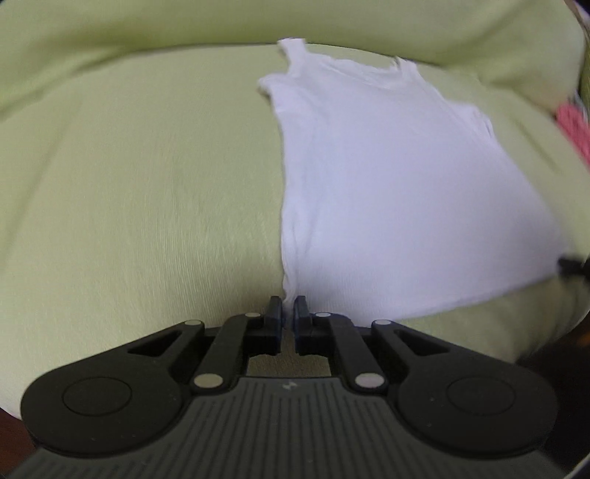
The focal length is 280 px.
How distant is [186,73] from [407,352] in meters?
0.463

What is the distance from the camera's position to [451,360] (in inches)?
2.43

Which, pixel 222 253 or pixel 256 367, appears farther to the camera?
pixel 222 253

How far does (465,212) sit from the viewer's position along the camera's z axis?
0.746 ft

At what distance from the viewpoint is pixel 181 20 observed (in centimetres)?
35.4

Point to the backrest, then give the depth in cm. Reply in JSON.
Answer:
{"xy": [184, 26], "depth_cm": 36.7}

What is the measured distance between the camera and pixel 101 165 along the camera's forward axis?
238mm

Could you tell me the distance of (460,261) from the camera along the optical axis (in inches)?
7.91

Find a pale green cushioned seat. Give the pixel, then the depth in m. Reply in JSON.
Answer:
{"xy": [140, 192], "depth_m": 0.220}

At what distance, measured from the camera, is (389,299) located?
0.590ft

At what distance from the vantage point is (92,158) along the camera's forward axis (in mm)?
244

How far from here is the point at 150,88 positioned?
33.4cm

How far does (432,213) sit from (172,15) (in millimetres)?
528

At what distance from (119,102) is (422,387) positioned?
455 millimetres

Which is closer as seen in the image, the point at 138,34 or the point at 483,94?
the point at 138,34

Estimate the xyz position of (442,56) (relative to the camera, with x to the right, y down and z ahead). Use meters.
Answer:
(0.372, -0.439, 0.482)

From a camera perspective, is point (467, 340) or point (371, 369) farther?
point (467, 340)

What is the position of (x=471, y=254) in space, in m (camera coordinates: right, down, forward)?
(0.163, 0.016, 0.206)

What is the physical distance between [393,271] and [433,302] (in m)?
0.040
